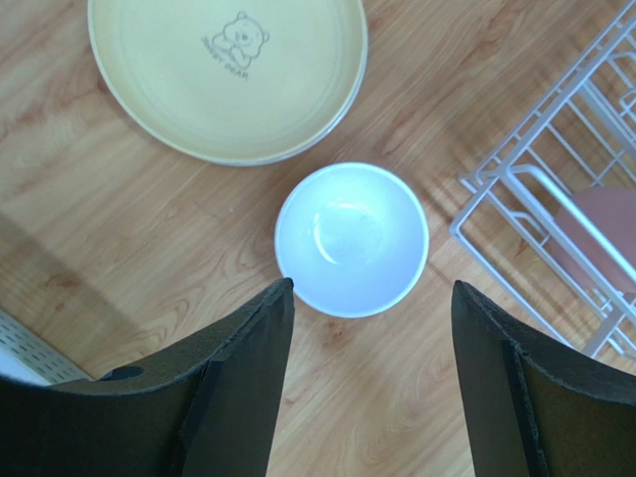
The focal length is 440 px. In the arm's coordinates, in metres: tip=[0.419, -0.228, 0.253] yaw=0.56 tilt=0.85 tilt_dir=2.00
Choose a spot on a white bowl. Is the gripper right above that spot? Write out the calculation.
White bowl: at (351, 229)
Where the gripper would land: (332, 246)
Gap right in the picture ~ 0.015 m
Gap up in the picture ~ 0.015 m
Picture right, in the arm's axes = (cos(yaw), sin(yaw)) = (cos(0.56), sin(0.56)) = (0.847, 0.531)
Picture up, in the arm's axes = (-sin(yaw), cos(yaw)) = (-0.531, 0.847)
Move = gap right * picture right + gap up * picture up = 0.015 * (0.847, 0.531) + 0.015 * (-0.531, 0.847) = (0.005, 0.021) m
New position = tip + move = (0.419, -0.228) + (0.005, 0.021) = (0.424, -0.207) m
Distance to move = sqrt(0.005**2 + 0.021**2) = 0.022 m
Lined up (within 0.02 m)? 0.022 >= 0.02, so no
